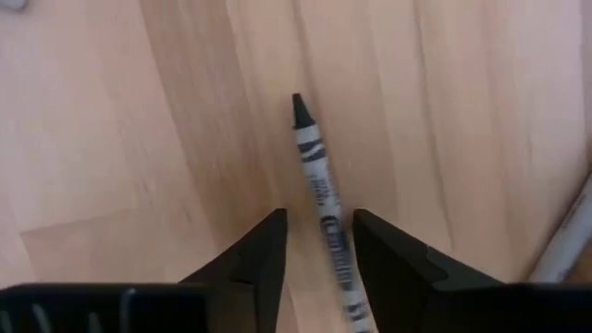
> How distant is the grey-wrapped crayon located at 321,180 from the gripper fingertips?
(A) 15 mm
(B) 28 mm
A
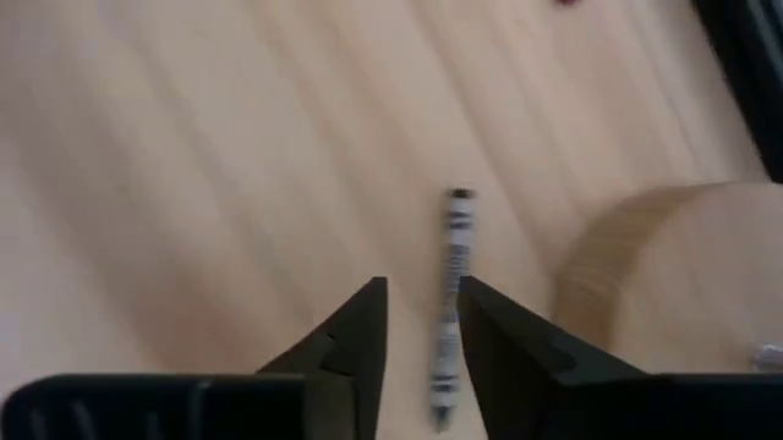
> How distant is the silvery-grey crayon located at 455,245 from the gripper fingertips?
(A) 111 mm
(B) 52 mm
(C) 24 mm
B
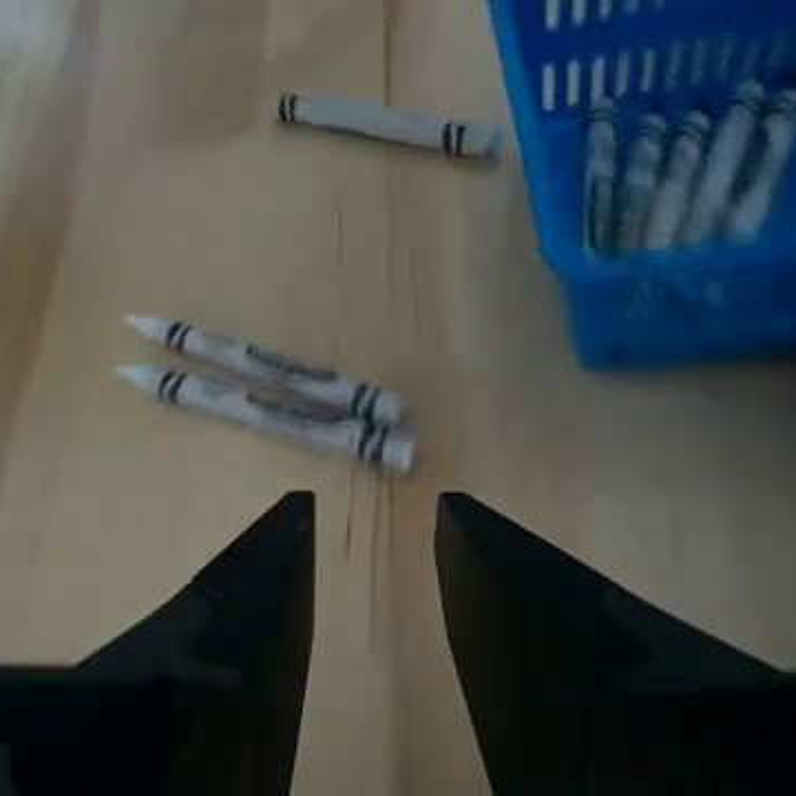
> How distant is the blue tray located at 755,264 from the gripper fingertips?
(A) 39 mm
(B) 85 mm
B
